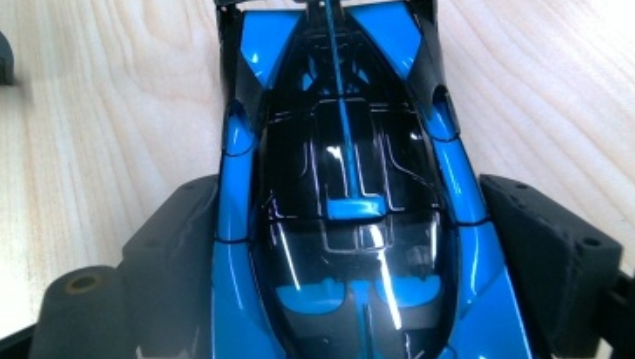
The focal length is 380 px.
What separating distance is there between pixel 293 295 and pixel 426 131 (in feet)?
0.15

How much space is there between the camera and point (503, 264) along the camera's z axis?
74mm

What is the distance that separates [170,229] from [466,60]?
126 millimetres

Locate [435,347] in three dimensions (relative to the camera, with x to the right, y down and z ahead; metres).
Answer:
(0.021, 0.030, 0.067)

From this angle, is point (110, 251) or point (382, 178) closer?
point (382, 178)

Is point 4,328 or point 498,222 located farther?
point 4,328

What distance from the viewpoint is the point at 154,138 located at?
0.421 feet

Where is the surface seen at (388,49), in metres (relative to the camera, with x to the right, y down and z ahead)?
(0.017, -0.031, 0.091)

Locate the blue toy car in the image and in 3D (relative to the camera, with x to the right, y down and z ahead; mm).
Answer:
(348, 203), at (6, 5, 78)

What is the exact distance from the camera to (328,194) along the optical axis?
3.13 inches

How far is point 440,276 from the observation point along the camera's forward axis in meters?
0.07

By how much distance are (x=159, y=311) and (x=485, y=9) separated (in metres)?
0.17

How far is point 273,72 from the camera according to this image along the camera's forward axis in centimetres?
9.2

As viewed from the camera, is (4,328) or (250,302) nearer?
(250,302)

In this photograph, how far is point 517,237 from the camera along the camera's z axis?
0.07 metres

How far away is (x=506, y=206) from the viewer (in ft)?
0.25

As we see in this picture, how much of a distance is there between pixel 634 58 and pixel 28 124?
0.738 ft

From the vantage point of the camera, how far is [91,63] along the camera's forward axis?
0.476 feet
